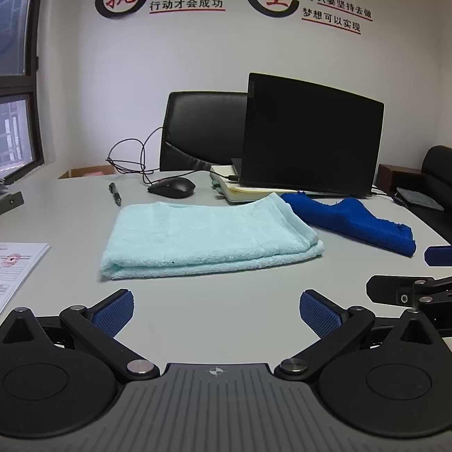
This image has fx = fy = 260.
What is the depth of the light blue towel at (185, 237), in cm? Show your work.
True size ≈ 27.9 cm
Opposite edges: (106, 243), (312, 228)
Size in the image = √((312 − 106)² + (243 − 228)²) = 207 px
Depth = focal length × true size ÷ size in the image = 260 × 27.9 ÷ 207 = 35.0 cm
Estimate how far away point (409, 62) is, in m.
1.44
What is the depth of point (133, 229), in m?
0.36
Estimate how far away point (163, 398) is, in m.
0.05
